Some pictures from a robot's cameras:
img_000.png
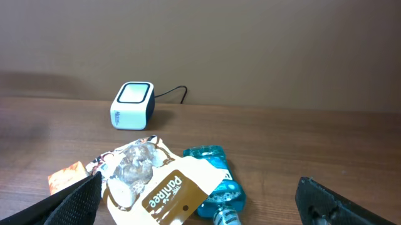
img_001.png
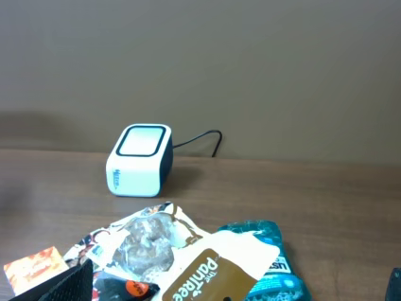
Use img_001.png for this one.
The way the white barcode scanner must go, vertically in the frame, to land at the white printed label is down.
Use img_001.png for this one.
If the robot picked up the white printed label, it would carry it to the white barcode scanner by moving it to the left in the frame.
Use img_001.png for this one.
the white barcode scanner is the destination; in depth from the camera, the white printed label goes farther
